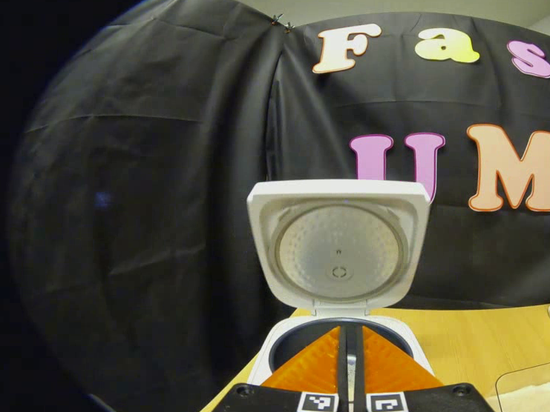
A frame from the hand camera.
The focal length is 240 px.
i need the depth for the spot at (411, 122)
(in m)
roughly 0.585 m
Camera-to-spot at (453, 337) range in m?
roughly 0.348 m
What's farther from the viewpoint: the spot at (467, 170) or the spot at (238, 133)?
the spot at (238, 133)
Is the spot at (488, 366) or is the spot at (361, 59) the farther one from the camera?
the spot at (361, 59)
From this vantage point, how far off is the spot at (189, 93) in m?
roughly 0.550 m
Distance, the spot at (453, 337) to the spot at (238, 133) in m?
roughly 0.877 m
How far off is the spot at (488, 366) from the spot at (361, 59) in m?
roughly 1.087 m
